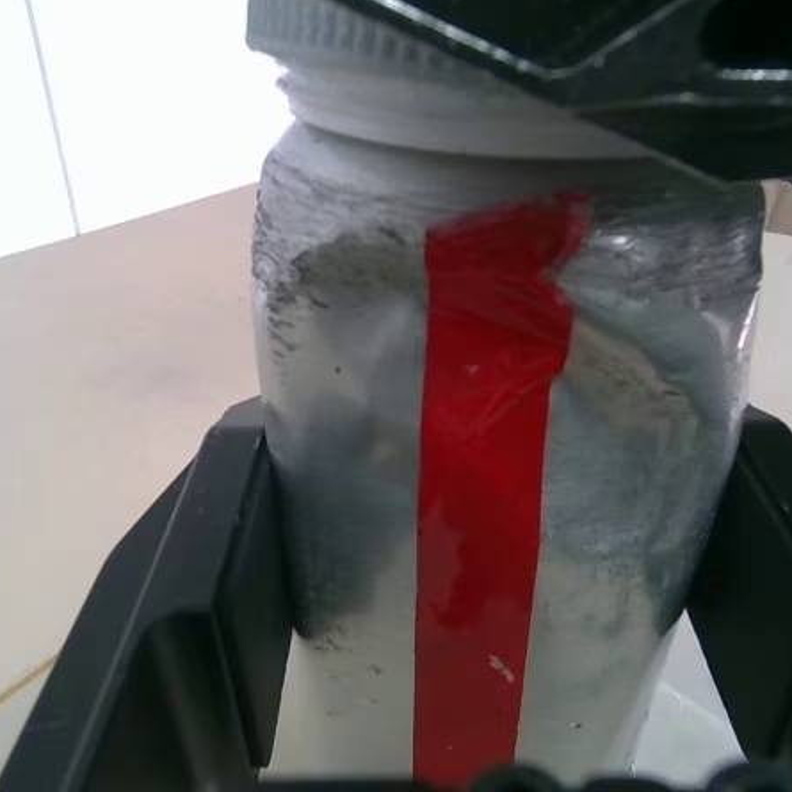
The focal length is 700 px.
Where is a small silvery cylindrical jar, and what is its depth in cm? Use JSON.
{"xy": [577, 401], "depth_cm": 5.9}
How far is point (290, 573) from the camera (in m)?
0.079
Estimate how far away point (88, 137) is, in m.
0.572
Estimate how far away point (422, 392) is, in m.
0.060
